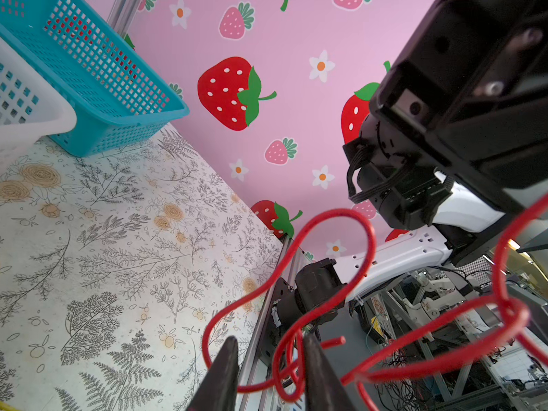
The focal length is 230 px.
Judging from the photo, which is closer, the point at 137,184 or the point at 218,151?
the point at 137,184

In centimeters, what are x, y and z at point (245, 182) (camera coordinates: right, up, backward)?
(-8.9, 6.3, -71.5)

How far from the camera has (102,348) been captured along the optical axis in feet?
0.756

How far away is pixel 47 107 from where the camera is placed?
0.824 feet

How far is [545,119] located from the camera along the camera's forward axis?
0.079 metres

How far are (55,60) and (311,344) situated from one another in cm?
65.7

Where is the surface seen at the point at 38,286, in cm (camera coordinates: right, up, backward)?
(-23.7, -7.6, -22.5)

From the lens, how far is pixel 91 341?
0.228 m

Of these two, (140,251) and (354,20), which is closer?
(140,251)

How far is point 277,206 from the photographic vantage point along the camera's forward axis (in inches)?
28.20

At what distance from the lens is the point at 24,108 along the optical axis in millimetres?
253

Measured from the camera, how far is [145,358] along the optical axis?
0.251 metres

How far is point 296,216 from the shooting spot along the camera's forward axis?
28.10 inches

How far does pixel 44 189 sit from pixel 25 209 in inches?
1.53

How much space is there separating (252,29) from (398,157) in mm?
583

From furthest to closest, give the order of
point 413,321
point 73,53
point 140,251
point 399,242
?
point 413,321 → point 73,53 → point 399,242 → point 140,251

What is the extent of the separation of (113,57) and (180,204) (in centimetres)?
32.0
